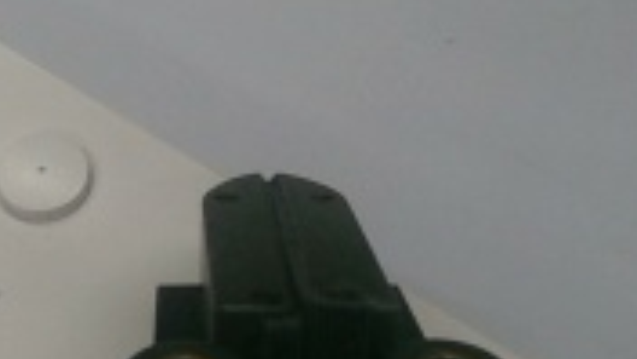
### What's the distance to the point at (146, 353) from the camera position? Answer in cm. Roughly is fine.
7 centimetres

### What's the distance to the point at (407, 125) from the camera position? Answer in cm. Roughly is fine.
18 centimetres

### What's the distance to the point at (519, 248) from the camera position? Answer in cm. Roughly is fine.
17 centimetres

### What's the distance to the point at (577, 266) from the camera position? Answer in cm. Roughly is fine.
17 centimetres

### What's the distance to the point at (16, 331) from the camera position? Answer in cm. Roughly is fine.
10 centimetres

